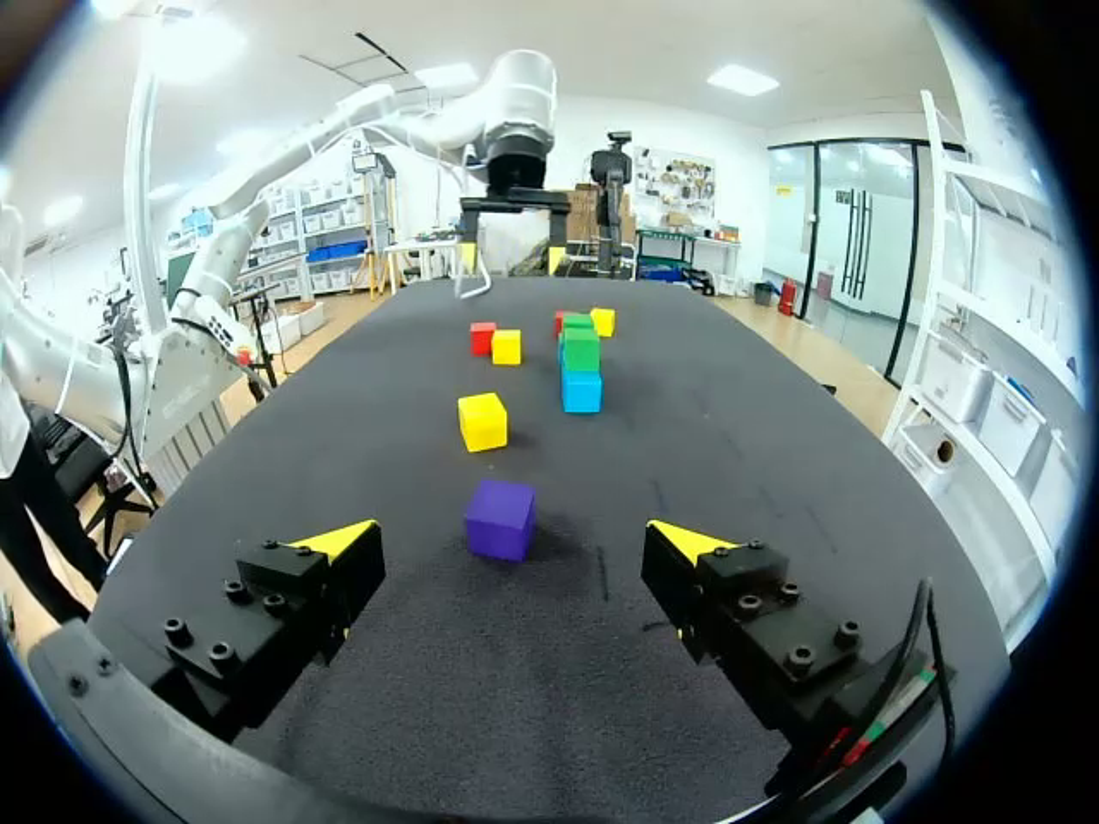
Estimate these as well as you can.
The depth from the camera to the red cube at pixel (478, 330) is 416 millimetres.
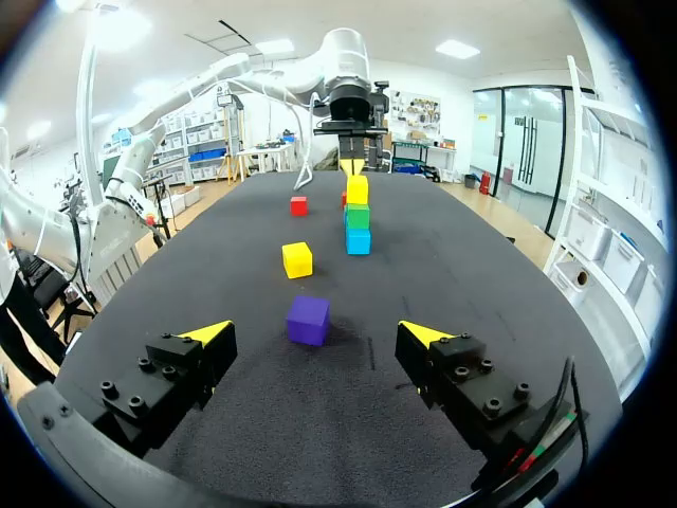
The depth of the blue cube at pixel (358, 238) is 299 millimetres.
